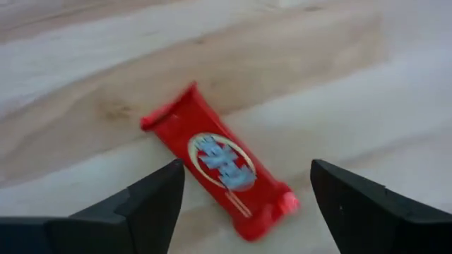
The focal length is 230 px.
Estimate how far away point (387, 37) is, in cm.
12.0
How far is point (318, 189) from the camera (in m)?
0.10
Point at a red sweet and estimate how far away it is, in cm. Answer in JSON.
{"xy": [258, 200], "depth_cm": 11.9}
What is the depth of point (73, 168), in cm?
12.4
